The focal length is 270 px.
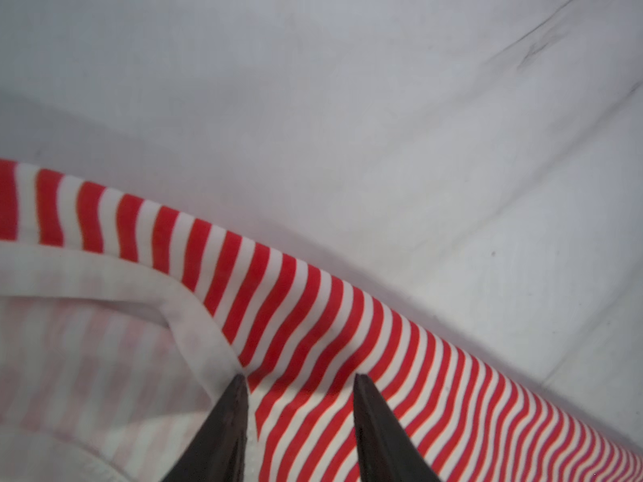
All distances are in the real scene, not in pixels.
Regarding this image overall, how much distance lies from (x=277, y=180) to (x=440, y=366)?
101 millimetres

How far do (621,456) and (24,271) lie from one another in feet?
0.969

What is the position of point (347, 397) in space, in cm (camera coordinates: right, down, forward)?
(1.0, 5.8, 10.8)

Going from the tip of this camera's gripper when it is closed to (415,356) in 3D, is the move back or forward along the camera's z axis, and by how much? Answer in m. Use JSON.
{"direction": "forward", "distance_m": 0.021}

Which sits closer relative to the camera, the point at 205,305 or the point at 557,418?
the point at 205,305

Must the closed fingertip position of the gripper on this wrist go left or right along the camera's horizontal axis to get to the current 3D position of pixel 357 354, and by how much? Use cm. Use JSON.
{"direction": "right", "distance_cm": 2.0}

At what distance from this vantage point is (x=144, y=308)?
8.4cm

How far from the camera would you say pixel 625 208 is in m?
0.156

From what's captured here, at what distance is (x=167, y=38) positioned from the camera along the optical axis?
0.081m

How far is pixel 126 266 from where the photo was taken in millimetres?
78

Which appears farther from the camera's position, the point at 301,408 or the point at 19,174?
the point at 301,408

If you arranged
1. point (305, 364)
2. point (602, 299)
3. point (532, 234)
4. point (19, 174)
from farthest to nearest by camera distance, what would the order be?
point (602, 299) → point (532, 234) → point (305, 364) → point (19, 174)

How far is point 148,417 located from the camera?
0.282 ft

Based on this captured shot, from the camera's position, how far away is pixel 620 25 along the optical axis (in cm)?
14.3

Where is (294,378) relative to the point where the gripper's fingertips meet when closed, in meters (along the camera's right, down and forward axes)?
(-0.003, -0.003, 0.005)

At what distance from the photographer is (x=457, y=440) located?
13.2 centimetres

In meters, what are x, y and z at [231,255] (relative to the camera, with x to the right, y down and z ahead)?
(-0.030, 0.004, 0.088)

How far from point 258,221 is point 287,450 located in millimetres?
81

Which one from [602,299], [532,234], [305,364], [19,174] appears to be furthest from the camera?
[602,299]

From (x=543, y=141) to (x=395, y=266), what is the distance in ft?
0.304

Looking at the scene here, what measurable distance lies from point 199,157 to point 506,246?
5.39 inches

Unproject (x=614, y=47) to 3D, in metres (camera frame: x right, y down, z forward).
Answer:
(0.144, -0.089, 0.143)

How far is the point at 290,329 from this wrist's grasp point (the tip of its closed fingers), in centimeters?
2.1

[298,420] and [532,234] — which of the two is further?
[532,234]

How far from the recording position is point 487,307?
133 millimetres

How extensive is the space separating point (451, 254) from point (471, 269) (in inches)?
0.52

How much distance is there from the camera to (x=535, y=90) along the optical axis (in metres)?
0.129
